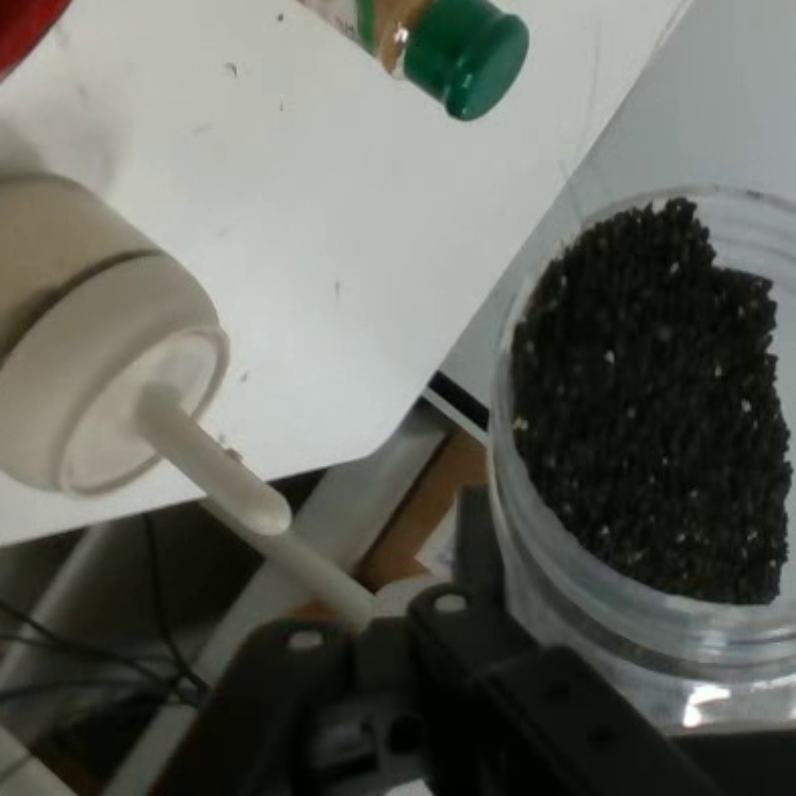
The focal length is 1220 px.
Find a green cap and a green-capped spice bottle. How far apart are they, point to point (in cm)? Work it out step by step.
Green cap: at (469, 47), depth ≈ 36.0 cm
Green-capped spice bottle: at (401, 3), depth ≈ 36.7 cm
Difference across the image ≈ 2.6 cm
Depth difference = 36.7 − 36.0 = 0.7 cm
Total distance = √(difference across the image² + depth difference²) = √(2.6² + 0.7²) = 2.7 cm
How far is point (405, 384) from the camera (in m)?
0.88
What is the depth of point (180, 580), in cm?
155.1
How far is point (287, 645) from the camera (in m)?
0.14
